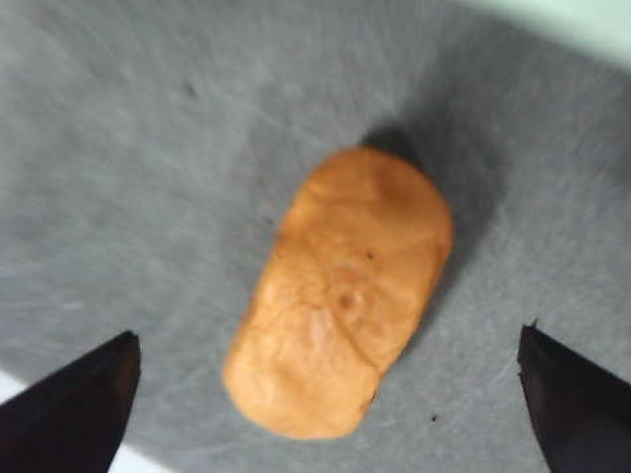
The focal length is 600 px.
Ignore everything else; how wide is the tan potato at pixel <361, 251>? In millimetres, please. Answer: 46 millimetres
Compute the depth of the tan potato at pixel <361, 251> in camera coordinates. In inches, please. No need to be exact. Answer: 7 inches
